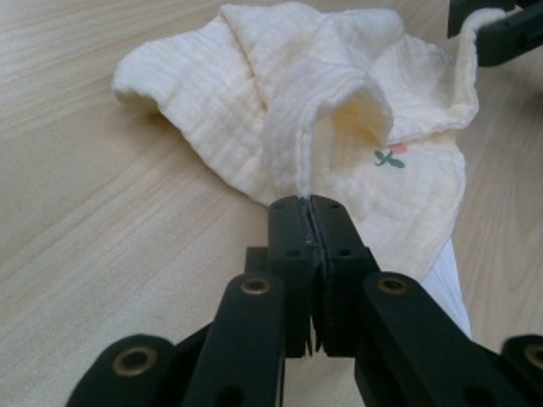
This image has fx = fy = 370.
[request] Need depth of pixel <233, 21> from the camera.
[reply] The camera is 6.8 inches from pixel <233, 21>.
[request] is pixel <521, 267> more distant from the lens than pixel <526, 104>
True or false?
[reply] false
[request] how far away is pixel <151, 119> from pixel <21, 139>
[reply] Roughly 2.0 inches in a straight line.
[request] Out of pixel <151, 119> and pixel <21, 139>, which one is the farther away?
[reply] Looks like pixel <151, 119>.
